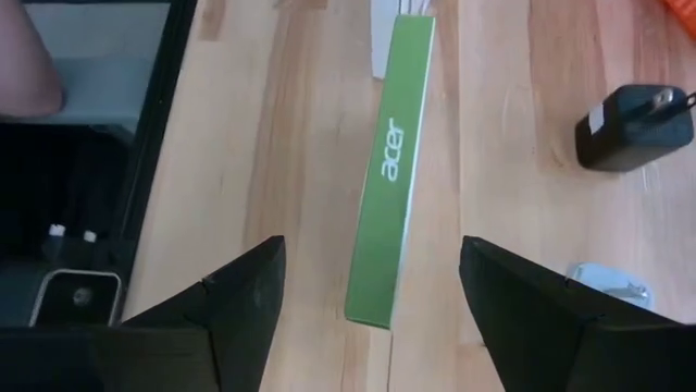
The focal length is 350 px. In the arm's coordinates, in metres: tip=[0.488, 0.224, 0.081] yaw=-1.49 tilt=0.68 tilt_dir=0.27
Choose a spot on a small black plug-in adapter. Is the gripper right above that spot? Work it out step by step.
Small black plug-in adapter: at (630, 124)
Spot straight below the gripper: (381, 255)
Error right in the image ~ 0.117 m
Error up in the image ~ 0.067 m
Image right, in the arm's axes = (cos(yaw), sin(yaw)) = (cos(-1.49), sin(-1.49)) = (0.081, -0.997)
Image up, in the arm's axes = (-sin(yaw), cos(yaw)) = (0.997, 0.081)
Move = error right * image right + error up * image up = 0.117 * (0.081, -0.997) + 0.067 * (0.997, 0.081) = (0.076, -0.111) m
New position = tip + move = (0.488, 0.224) + (0.076, -0.111) = (0.564, 0.113) m
Distance to move = sqrt(0.076**2 + (-0.111)**2) = 0.135 m
Lined up (within 0.02 m)? 0.135 >= 0.02, so no
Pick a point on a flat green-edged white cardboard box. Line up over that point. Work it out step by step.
Flat green-edged white cardboard box: at (388, 173)
Spot straight below the gripper: (381, 255)
Error right in the image ~ 0.003 m
Error up in the image ~ 0.028 m
Image right, in the arm's axes = (cos(yaw), sin(yaw)) = (cos(-1.49), sin(-1.49)) = (0.081, -0.997)
Image up, in the arm's axes = (-sin(yaw), cos(yaw)) = (0.997, 0.081)
Move = error right * image right + error up * image up = 0.003 * (0.081, -0.997) + 0.028 * (0.997, 0.081) = (0.028, -0.001) m
New position = tip + move = (0.488, 0.224) + (0.028, -0.001) = (0.516, 0.223) m
Distance to move = sqrt(0.028**2 + (-0.001)**2) = 0.028 m
Lined up to begin with (within 0.02 m)? 0.028 >= 0.02, so no
